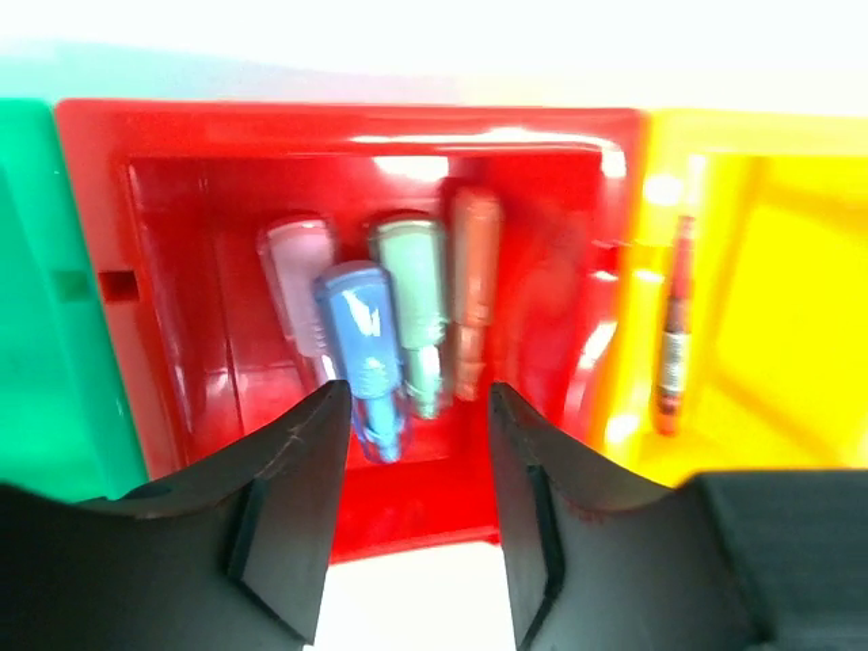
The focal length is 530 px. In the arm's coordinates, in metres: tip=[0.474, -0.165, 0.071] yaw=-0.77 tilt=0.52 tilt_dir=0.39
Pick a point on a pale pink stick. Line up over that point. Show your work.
Pale pink stick: pixel (296, 278)
Spot straight below the gripper: (396, 335)
Offset right in the image ≈ -0.031 m
Offset up in the image ≈ 0.022 m
Image right, in the arm's axes = (cos(yaw), sin(yaw)) = (cos(-0.77), sin(-0.77)) = (0.718, -0.696)
Image up, in the arm's axes = (-sin(yaw), cos(yaw)) = (0.696, 0.718)
Move = offset right · image right + offset up · image up = -0.031 · (0.718, -0.696) + 0.022 · (0.696, 0.718) = (-0.007, 0.037) m
Target = tip + move = (0.474, -0.165) + (-0.007, 0.037) = (0.467, -0.128) m
Length of the move = √((-0.007)² + 0.037²) = 0.038 m
Lined up before moving (within 0.02 m)? 0.038 ≥ 0.02, so no
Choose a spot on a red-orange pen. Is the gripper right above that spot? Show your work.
Red-orange pen: pixel (674, 326)
Spot straight below the gripper: (396, 335)
Offset right in the image ≈ 0.116 m
Offset up in the image ≈ -0.010 m
Image right, in the arm's axes = (cos(yaw), sin(yaw)) = (cos(-0.77), sin(-0.77)) = (0.718, -0.696)
Image up, in the arm's axes = (-sin(yaw), cos(yaw)) = (0.696, 0.718)
Move = offset right · image right + offset up · image up = 0.116 · (0.718, -0.696) + (-0.010) · (0.696, 0.718) = (0.076, -0.088) m
Target = tip + move = (0.474, -0.165) + (0.076, -0.088) = (0.550, -0.253) m
Length of the move = √(0.076² + (-0.088)²) = 0.116 m
Lined up (within 0.02 m)? 0.116 ≥ 0.02, so no
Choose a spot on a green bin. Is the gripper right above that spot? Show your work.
Green bin: pixel (41, 339)
Spot straight below the gripper: (396, 335)
Offset right in the image ≈ -0.117 m
Offset up in the image ≈ 0.003 m
Image right, in the arm's axes = (cos(yaw), sin(yaw)) = (cos(-0.77), sin(-0.77)) = (0.718, -0.696)
Image up, in the arm's axes = (-sin(yaw), cos(yaw)) = (0.696, 0.718)
Move = offset right · image right + offset up · image up = -0.117 · (0.718, -0.696) + 0.003 · (0.696, 0.718) = (-0.082, 0.084) m
Target = tip + move = (0.474, -0.165) + (-0.082, 0.084) = (0.392, -0.081) m
Length of the move = √((-0.082)² + 0.084²) = 0.117 m
Lined up (within 0.02 m)? 0.117 ≥ 0.02, so no
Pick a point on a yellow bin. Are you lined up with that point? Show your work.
Yellow bin: pixel (794, 271)
Spot straight below the gripper: (396, 335)
Offset right in the image ≈ 0.161 m
Offset up in the image ≈ 0.012 m
Image right, in the arm's axes = (cos(yaw), sin(yaw)) = (cos(-0.77), sin(-0.77)) = (0.718, -0.696)
Image up, in the arm's axes = (-sin(yaw), cos(yaw)) = (0.696, 0.718)
Move = offset right · image right + offset up · image up = 0.161 · (0.718, -0.696) + 0.012 · (0.696, 0.718) = (0.124, -0.103) m
Target = tip + move = (0.474, -0.165) + (0.124, -0.103) = (0.598, -0.268) m
Length of the move = √(0.124² + (-0.103)²) = 0.161 m
Lined up (within 0.02 m)? 0.161 ≥ 0.02, so no
